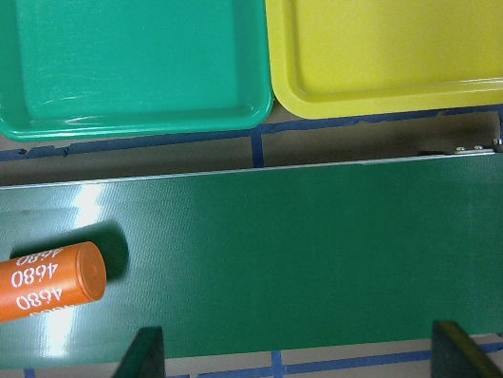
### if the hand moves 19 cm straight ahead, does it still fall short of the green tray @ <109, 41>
yes

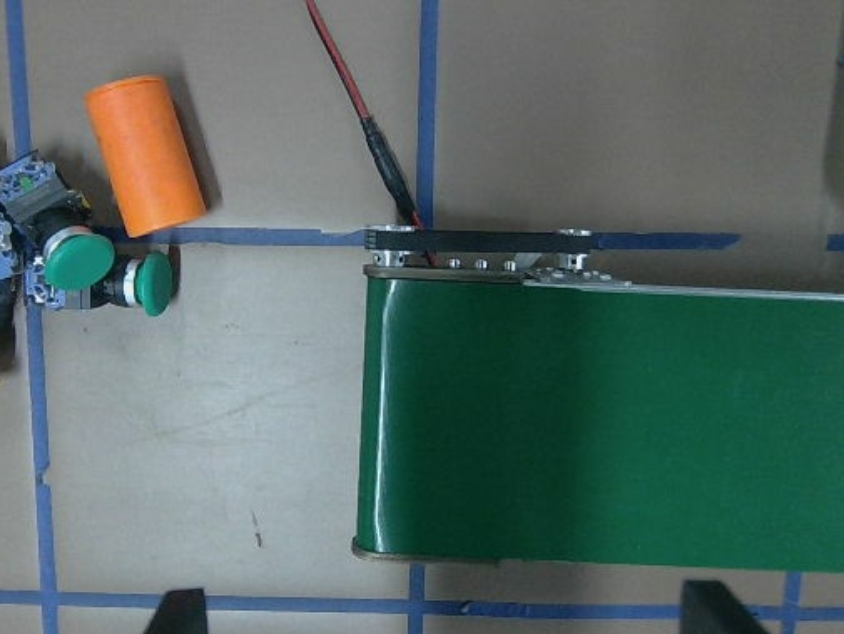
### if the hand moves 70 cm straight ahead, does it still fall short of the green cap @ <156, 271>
no

